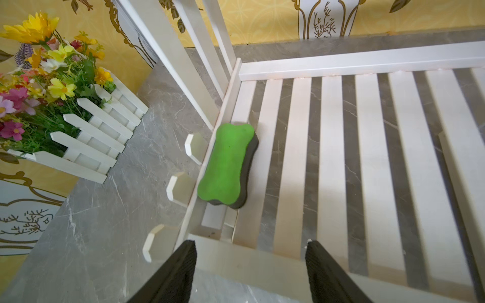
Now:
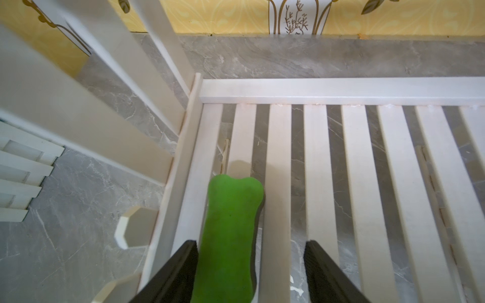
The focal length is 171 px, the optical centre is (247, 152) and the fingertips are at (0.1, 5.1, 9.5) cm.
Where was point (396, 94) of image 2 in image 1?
[405, 60]
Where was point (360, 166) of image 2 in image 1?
[368, 116]
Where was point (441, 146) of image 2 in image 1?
[448, 99]
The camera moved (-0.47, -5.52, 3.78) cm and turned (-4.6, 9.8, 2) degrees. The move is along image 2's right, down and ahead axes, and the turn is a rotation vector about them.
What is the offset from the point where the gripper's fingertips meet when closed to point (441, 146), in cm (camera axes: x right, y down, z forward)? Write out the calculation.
In image 1: (448, 99)
Lens distortion: small
With the camera's turn undone = (448, 99) rotated by (4.6, -9.8, -2) degrees = (392, 88)
Shift in y = 88 - 146 = -58 px
Pixels from centre = 88 - 152 = -64 px
Depth = (focal length · move down - pixels from centre · move ahead) / shift = (171 · (-5.52) - (-64) · 3.78) / (-58) = (-943.92 - (-241.92)) / (-58) = -702 / (-58) = 12.1 cm
Right of the camera = (x - centre x) · depth / focal length = (441 - 247) · 12.1 / 171 = 13.7 cm
Down from the camera = (y - centre y) · depth / focal length = (146 - 152) · 12.1 / 171 = -0.4 cm
Offset = (right, down, depth) - fingertips = (13.7, -0.4, 12.1) - (0.1, 5.1, 9.5) = (13.6, -5.5, 2.6) cm
Would closing now pinch that exact spot? no
